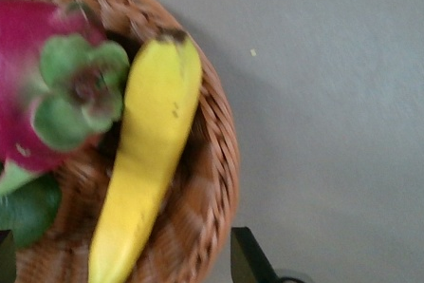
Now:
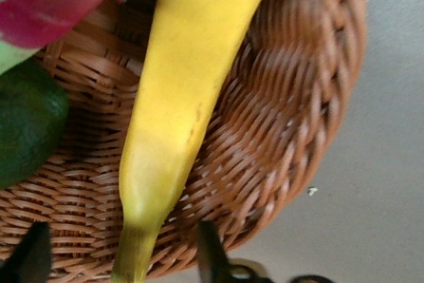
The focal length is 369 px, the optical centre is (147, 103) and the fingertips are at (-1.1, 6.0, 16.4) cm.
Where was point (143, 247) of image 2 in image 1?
out of view
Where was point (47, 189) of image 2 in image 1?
[40, 256]
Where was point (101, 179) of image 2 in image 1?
[80, 253]
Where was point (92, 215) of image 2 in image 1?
[69, 279]
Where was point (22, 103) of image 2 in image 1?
[30, 196]
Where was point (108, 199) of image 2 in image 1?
[82, 268]
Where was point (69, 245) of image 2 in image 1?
out of view
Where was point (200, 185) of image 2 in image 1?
[145, 263]
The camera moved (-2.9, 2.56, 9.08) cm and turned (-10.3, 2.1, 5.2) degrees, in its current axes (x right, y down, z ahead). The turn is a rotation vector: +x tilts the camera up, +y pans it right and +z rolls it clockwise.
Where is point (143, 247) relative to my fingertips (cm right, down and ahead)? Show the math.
Match in image 1: out of view, so can't triangulate
Depth ≈ 16.0 cm
Right of the camera = (x - centre x) * depth / focal length = (143 - 147) * 16.0 / 369 = -0.2 cm
Down from the camera = (y - centre y) * depth / focal length = (247 - 103) * 16.0 / 369 = 6.2 cm
Offset = (right, down, depth) - fingertips = (-0.2, 6.2, 16.0) - (-1.1, 6.0, 16.4) = (0.9, 0.2, -0.4) cm
Would closing now pinch that exact spot? yes
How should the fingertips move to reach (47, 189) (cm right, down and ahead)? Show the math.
Match in image 1: (40, 256)
Lens distortion: small
With the camera's turn undone = (40, 256) rotated by (10.3, -2.1, -5.2) degrees = (43, 193)
Disparity in x = 43 - 47 = -4 px, too small to triangulate
Depth ≈ 21.0 cm
Right of the camera = (x - centre x) * depth / focal length = (47 - 147) * 21.0 / 369 = -5.7 cm
Down from the camera = (y - centre y) * depth / focal length = (189 - 103) * 21.0 / 369 = 4.9 cm
Offset = (right, down, depth) - fingertips = (-5.7, 4.9, 21.0) - (-1.1, 6.0, 16.4) = (-4.6, -1.1, 4.6) cm
Would closing now pinch that exact spot? no
